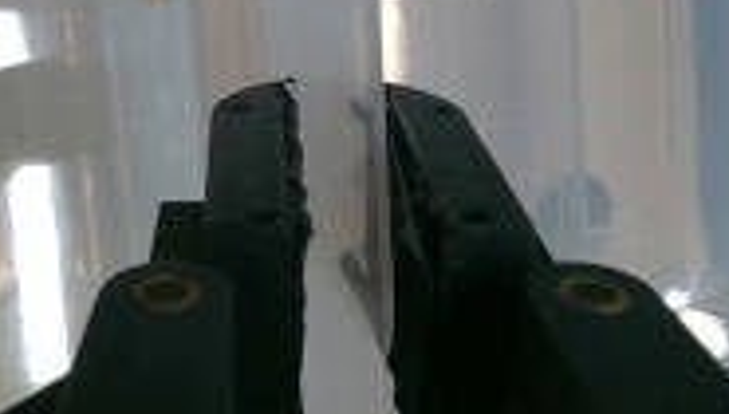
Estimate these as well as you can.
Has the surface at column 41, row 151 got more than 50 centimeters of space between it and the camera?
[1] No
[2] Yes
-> [1]
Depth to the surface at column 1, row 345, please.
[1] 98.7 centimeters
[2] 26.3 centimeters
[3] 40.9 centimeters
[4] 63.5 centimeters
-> [2]
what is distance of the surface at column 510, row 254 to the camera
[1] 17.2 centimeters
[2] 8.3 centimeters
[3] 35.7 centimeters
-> [2]
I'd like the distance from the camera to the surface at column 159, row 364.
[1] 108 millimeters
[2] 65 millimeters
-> [2]
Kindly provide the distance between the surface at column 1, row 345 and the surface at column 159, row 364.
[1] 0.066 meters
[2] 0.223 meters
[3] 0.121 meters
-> [2]
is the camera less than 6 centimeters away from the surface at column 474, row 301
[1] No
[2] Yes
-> [1]
